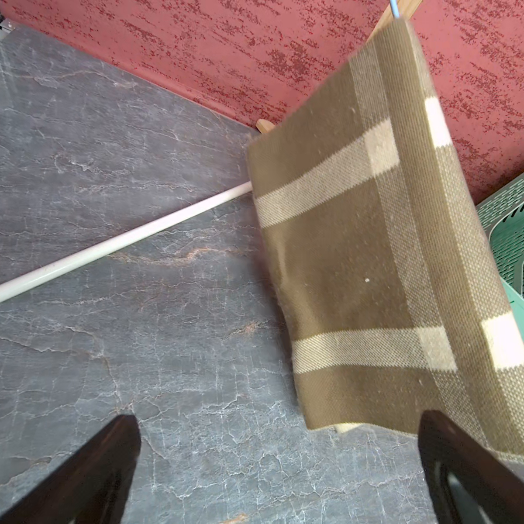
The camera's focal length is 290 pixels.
Query: How far left or right should I steer the arm to line up with the brown-tan plaid scarf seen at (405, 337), in inches? No need to be exact.
Result: 4 in right.
Query: How much reach is still needed along the approach axis to get level with the brown-tan plaid scarf, in inches? No need to be exact.
Result: Roughly 5 in.
